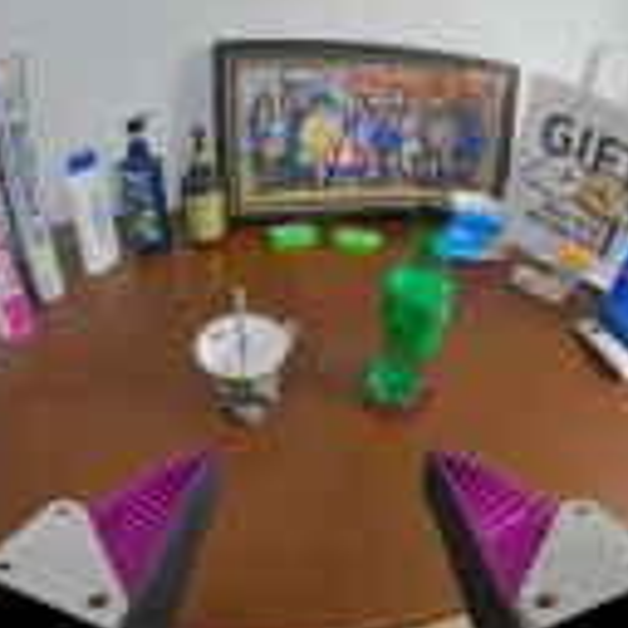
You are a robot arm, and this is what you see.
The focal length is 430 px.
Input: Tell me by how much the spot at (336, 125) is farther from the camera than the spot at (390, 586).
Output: ~42.2 cm
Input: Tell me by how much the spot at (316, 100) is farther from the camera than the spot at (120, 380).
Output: ~21.8 cm
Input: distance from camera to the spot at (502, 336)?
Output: ~59.8 cm
